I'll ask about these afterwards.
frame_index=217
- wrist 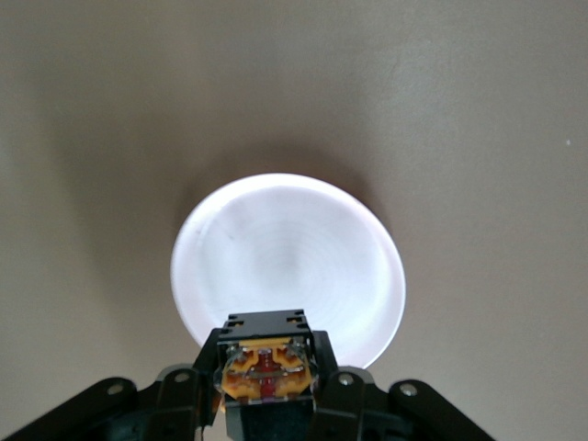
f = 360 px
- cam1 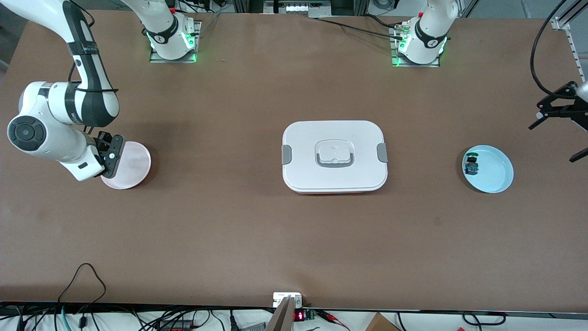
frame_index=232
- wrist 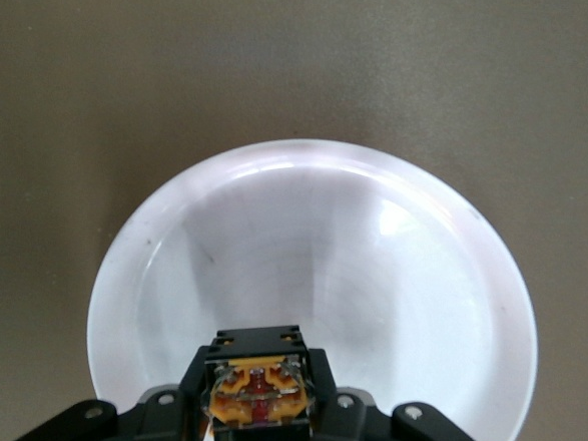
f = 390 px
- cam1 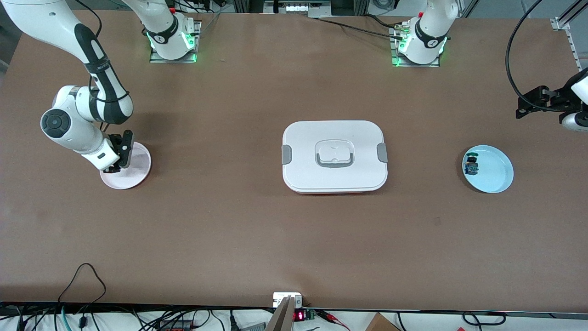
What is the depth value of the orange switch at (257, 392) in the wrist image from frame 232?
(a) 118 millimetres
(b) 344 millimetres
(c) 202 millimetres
a

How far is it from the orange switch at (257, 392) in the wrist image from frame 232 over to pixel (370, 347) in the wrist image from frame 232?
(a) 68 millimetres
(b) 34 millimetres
a

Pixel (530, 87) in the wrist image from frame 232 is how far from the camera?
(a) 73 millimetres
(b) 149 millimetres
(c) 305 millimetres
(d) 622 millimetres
b

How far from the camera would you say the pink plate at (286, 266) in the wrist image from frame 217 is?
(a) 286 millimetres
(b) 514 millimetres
a

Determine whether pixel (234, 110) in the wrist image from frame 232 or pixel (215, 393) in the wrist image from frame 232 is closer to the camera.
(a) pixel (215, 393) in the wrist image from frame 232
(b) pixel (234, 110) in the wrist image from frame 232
a

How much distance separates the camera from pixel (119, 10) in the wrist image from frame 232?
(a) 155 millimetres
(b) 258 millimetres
a

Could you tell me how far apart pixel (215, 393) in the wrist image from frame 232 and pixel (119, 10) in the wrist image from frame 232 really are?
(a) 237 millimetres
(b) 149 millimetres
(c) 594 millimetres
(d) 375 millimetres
b

